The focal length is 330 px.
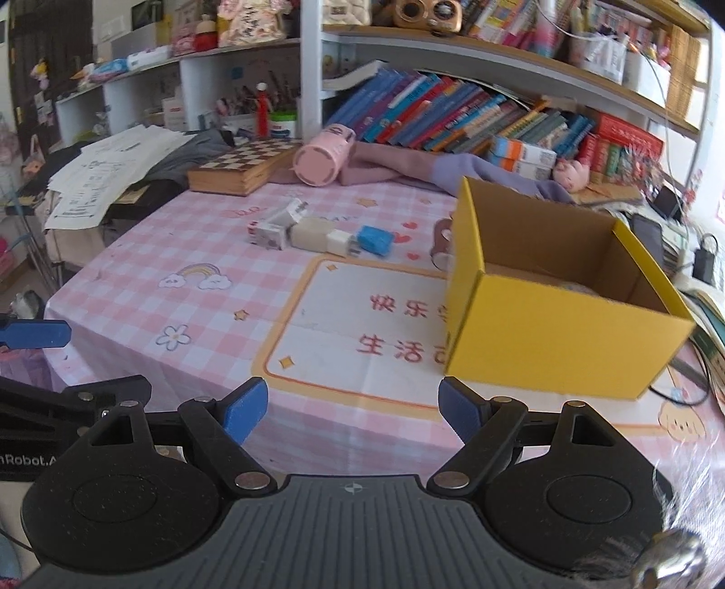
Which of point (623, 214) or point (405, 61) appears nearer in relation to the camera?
point (623, 214)

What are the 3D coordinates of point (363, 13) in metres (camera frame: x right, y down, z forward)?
(0.027, -0.595, 0.510)

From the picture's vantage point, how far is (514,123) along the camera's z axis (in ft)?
2.041

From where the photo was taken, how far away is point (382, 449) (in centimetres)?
26.4

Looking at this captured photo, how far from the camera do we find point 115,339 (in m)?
0.313

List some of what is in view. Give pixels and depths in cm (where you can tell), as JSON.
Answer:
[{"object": "small white plug", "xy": [340, 242], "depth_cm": 42.8}, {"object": "pink cup", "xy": [323, 158], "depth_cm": 57.8}, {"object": "chessboard box", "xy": [242, 166], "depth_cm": 58.2}, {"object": "phone", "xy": [648, 230]}, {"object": "beige block", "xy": [311, 234], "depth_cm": 43.9}, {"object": "blue block", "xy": [374, 240], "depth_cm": 44.3}]

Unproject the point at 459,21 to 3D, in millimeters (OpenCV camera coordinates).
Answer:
(222, -569, 484)

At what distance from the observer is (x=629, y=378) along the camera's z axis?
24.5cm

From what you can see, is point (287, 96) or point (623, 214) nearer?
point (623, 214)

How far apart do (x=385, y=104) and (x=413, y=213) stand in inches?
13.45

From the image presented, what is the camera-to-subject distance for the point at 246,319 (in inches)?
13.70

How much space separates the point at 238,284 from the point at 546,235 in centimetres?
40.2

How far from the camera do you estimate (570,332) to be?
23.0 centimetres

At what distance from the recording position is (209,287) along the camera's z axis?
38.6cm

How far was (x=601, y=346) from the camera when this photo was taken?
23.0 cm

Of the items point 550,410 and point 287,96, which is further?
point 287,96

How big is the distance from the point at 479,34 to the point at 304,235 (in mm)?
603

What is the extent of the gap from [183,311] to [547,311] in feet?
1.184
